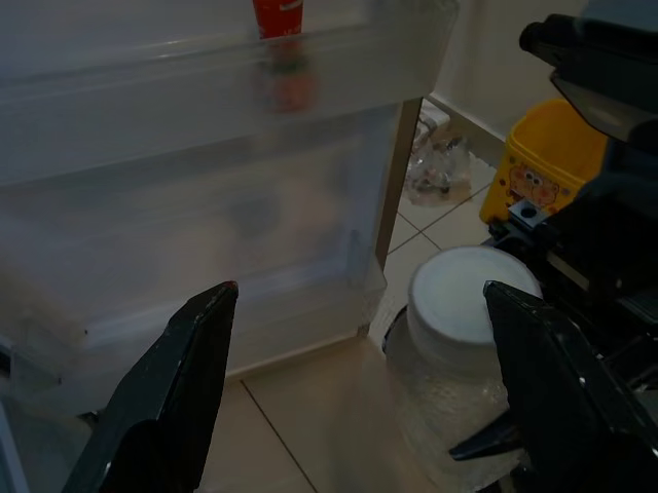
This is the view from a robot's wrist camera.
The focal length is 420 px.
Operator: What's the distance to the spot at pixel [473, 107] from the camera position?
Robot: 0.942 metres
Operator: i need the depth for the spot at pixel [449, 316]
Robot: 0.125 metres
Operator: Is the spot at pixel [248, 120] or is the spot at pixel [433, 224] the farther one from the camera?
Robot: the spot at pixel [433, 224]
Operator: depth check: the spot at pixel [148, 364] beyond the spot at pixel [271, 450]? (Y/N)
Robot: N
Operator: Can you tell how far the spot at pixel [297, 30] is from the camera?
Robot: 0.247 metres
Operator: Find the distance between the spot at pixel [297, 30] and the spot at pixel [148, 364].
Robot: 0.228 metres
